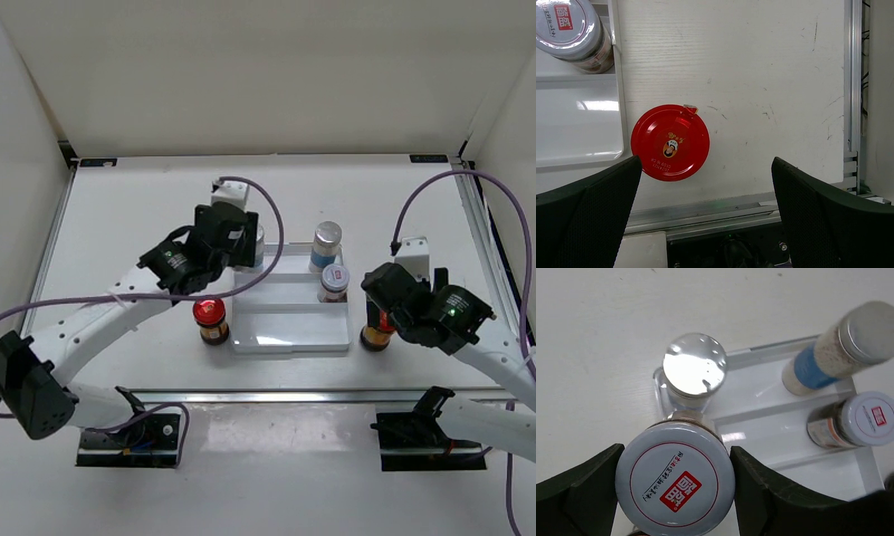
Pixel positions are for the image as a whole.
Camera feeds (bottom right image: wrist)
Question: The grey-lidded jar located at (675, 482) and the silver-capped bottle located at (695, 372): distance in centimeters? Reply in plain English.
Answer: About 12.0 centimeters apart.

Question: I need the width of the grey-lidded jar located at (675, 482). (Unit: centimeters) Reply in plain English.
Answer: About 6.0 centimeters, judging by the image.

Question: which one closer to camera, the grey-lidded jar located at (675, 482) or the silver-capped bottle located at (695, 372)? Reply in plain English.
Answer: The closer one is the grey-lidded jar.

